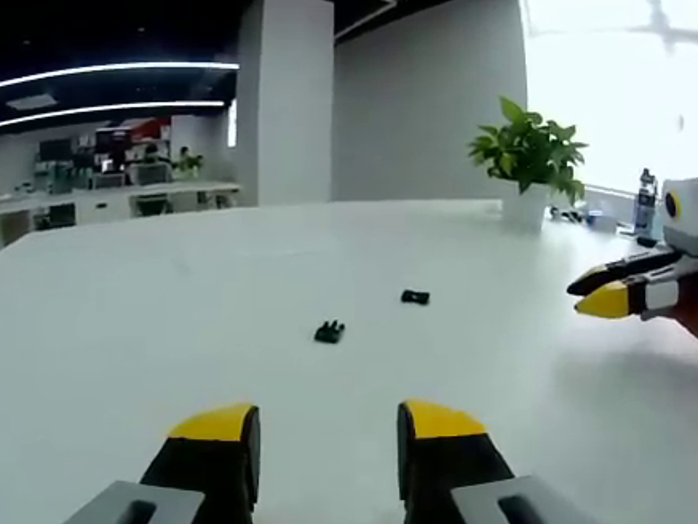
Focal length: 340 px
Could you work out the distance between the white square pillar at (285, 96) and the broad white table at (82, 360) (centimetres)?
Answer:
~265.2 cm.
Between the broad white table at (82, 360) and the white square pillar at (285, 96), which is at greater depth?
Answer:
The white square pillar.
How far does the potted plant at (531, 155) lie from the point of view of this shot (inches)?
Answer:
~30.7 in.
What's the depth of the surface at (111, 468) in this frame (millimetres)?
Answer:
~116 mm.
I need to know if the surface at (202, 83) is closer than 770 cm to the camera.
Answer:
Yes.
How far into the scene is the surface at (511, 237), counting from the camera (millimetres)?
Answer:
~720 mm.
